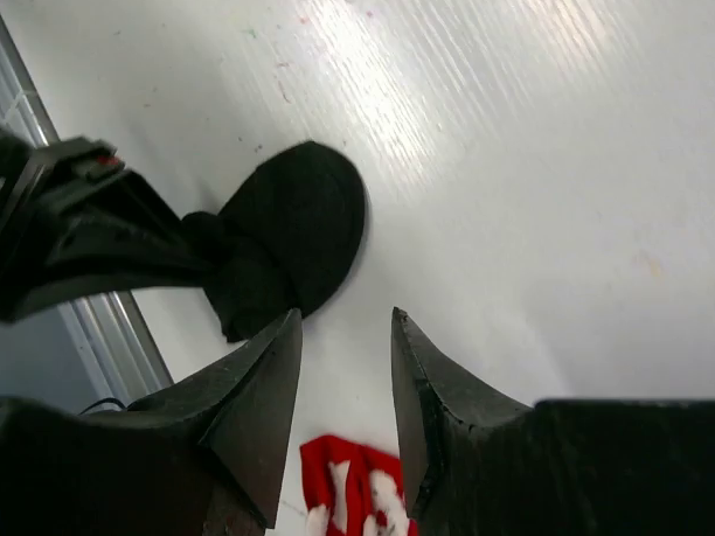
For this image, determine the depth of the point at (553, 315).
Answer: Estimated at 22.2 centimeters.
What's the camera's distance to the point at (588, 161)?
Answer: 20.3 centimeters.
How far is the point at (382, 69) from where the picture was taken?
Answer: 24.2 centimeters or so.
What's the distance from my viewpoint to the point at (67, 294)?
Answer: Approximately 22.2 centimeters.
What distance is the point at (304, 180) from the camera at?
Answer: About 26.8 centimeters.
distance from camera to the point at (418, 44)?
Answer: The depth is 23.0 centimeters.
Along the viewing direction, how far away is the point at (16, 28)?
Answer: 39.6 centimeters or so.
